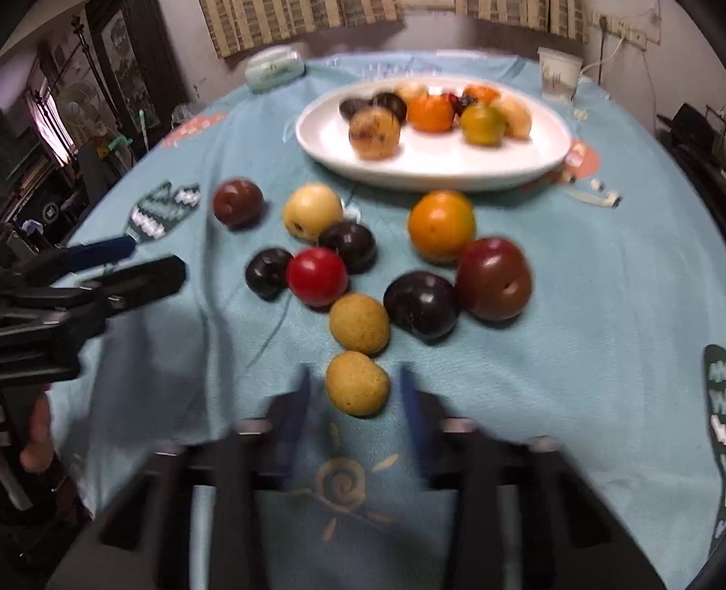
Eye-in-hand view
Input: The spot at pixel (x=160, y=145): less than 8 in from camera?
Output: No.
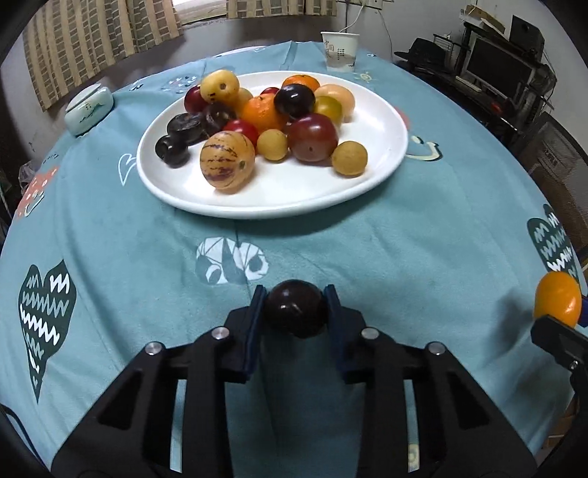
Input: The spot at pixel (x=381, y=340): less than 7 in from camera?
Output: Yes.
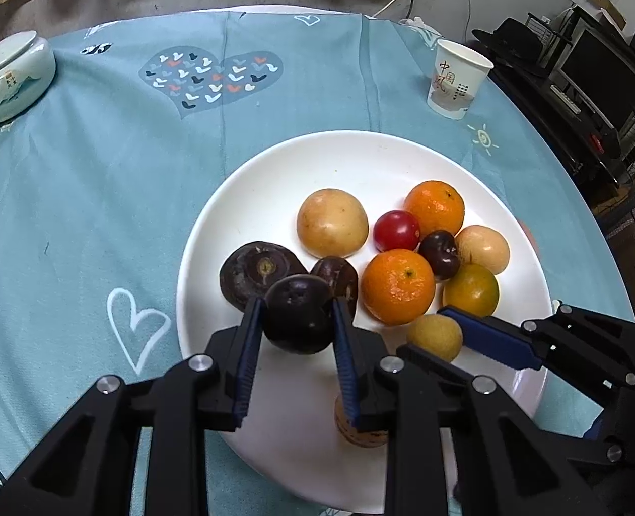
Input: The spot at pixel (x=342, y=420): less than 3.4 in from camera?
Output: No.
